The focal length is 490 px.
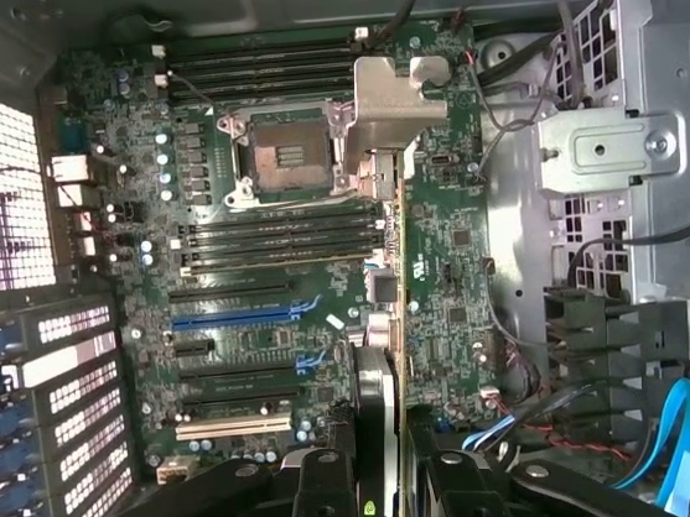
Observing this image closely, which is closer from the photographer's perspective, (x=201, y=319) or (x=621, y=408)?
(x=621, y=408)

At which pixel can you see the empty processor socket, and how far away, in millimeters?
(283, 158), 363 millimeters

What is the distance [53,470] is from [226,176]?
21.7 centimetres

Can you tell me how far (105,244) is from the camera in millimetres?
363

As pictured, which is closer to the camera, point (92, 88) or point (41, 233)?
point (41, 233)

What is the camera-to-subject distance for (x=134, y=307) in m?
0.368

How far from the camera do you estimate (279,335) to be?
14.54 inches

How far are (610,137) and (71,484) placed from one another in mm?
380

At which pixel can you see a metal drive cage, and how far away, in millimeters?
(628,149), 288 millimeters

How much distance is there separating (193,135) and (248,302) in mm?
129

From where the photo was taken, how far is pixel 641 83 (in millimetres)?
289

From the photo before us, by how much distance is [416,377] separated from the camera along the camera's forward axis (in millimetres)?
371

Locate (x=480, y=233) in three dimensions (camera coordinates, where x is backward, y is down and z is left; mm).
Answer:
(-369, -19, -102)

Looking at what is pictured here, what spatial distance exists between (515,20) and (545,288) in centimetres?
20.8

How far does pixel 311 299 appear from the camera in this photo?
0.368 metres

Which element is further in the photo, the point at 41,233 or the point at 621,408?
the point at 41,233

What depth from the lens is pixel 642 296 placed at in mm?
293

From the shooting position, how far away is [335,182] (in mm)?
361

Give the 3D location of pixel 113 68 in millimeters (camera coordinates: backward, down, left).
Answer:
(-362, -139, 169)
